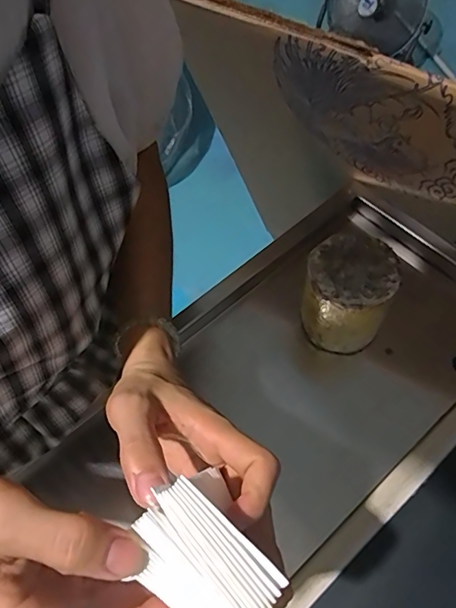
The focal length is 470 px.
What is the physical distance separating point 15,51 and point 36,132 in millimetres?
33

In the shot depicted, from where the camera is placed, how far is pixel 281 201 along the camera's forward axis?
1.061 metres

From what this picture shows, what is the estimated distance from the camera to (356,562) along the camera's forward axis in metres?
0.390

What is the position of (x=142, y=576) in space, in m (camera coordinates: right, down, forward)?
(-0.038, 0.122, 0.208)

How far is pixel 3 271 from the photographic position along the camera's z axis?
0.232 m

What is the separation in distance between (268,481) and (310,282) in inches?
8.72

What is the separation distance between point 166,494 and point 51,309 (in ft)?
0.401

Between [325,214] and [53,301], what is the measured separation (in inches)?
14.88

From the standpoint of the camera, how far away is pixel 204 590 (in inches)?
7.98

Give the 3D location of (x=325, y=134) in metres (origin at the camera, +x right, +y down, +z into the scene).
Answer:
(0.103, -0.178, 0.496)

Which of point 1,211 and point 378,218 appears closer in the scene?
point 1,211

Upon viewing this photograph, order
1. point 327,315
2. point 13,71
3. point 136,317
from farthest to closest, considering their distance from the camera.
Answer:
point 327,315 → point 136,317 → point 13,71

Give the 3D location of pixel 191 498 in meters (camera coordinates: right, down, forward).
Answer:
(-0.017, 0.092, 0.219)

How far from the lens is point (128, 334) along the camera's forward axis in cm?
34.1

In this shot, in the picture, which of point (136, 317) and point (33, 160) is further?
point (136, 317)

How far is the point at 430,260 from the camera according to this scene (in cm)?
53.5

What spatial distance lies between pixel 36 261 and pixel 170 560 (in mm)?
161

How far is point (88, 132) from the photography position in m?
0.260

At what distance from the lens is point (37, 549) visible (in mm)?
188

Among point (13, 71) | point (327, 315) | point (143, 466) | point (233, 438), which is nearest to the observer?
point (13, 71)

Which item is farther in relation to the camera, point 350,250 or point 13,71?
point 350,250

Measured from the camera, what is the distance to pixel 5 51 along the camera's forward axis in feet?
0.661

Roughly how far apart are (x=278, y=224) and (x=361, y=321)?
0.690m
